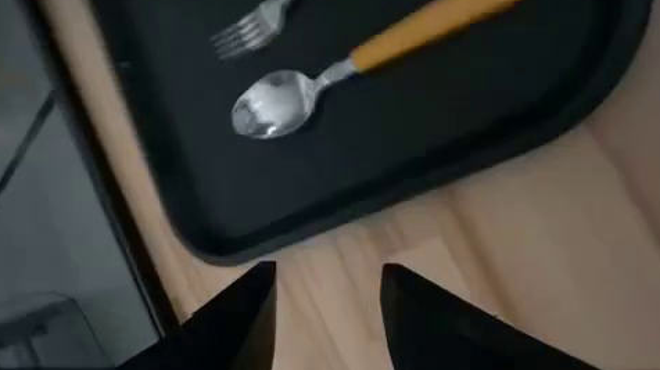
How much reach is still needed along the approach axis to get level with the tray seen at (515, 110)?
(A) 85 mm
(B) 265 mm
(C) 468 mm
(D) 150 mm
(D) 150 mm

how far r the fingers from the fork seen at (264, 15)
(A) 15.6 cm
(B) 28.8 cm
(B) 28.8 cm

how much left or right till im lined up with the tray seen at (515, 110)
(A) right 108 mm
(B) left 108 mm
(A) right 108 mm

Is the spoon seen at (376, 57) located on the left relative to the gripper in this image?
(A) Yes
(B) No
(B) No

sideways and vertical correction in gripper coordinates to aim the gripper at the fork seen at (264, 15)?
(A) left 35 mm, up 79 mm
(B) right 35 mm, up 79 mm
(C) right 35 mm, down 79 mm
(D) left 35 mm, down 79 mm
(A) left 35 mm, up 79 mm

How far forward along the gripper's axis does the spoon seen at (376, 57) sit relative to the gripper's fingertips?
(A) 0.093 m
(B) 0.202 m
(B) 0.202 m

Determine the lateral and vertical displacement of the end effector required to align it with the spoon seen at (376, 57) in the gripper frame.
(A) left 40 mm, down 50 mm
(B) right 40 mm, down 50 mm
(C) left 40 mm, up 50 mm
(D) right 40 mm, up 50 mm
(D) right 40 mm, up 50 mm

